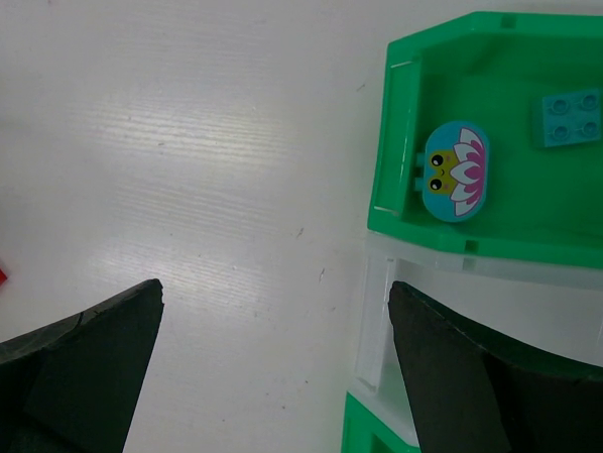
To separate the small blue brick @ 566,118 from the gripper, is it good advice to move the small blue brick @ 566,118 toward the camera image's left?
[A] no [B] yes
[A]
If the small blue brick @ 566,118 were moved farther out on its current side of the gripper, which way would it go in the image, right or left?
[A] right [B] left
[A]
